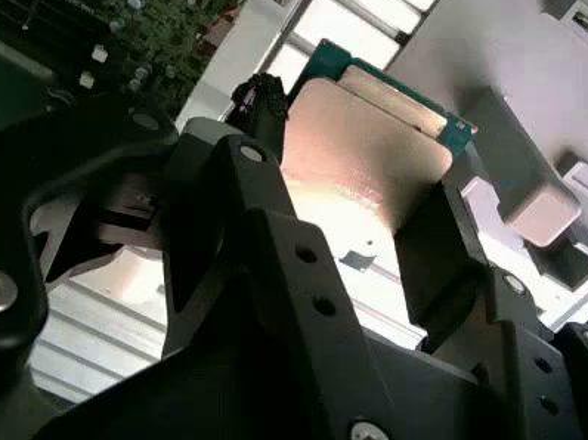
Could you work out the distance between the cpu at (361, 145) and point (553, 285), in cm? 39.0cm.
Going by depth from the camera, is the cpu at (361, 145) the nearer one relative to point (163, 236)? Nope.
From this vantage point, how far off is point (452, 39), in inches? 14.5in.
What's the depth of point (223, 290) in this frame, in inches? 3.7in.
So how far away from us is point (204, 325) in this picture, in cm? 9.8cm.
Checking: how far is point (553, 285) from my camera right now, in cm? 47.4cm.
